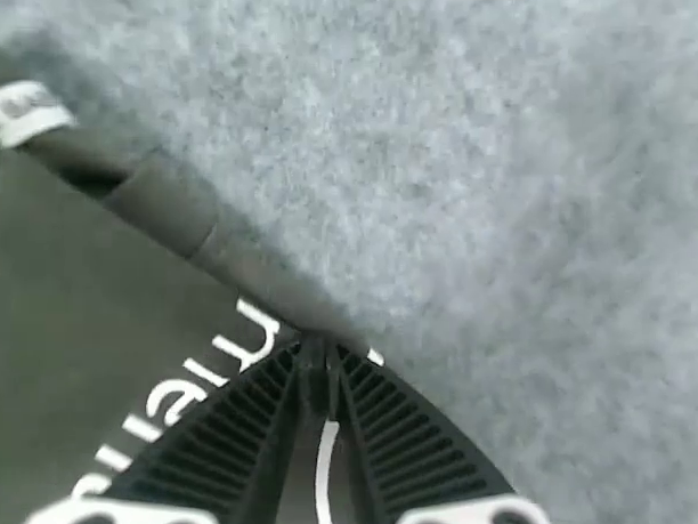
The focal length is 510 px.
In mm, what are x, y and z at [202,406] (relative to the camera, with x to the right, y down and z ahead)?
(-28, 28, 100)

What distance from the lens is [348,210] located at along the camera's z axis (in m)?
0.125

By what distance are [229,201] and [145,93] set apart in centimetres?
2.9

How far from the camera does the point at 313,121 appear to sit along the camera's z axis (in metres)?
0.121

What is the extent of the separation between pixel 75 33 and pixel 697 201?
158 millimetres

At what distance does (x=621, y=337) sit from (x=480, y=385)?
1.63 inches

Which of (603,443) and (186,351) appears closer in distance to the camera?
(186,351)

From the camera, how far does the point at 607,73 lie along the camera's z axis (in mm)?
129

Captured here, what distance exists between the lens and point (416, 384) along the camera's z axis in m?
0.134

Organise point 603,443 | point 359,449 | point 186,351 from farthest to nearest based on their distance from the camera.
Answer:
point 603,443 → point 186,351 → point 359,449

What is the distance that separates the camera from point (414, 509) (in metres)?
0.078

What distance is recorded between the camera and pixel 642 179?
13.4cm

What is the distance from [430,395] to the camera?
0.135m

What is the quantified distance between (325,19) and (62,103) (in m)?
0.061

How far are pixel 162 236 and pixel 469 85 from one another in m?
0.080

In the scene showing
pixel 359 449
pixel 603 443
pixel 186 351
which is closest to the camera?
pixel 359 449

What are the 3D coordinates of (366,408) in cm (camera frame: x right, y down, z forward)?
(0.4, 3.0, 10.6)

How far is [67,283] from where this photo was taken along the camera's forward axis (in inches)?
4.29

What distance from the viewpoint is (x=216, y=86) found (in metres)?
0.118

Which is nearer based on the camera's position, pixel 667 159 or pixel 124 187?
pixel 124 187

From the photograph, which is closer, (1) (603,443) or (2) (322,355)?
(2) (322,355)

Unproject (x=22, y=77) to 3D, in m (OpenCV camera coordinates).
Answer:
(-0.069, -0.039, 0.110)

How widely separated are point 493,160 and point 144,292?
0.088 meters
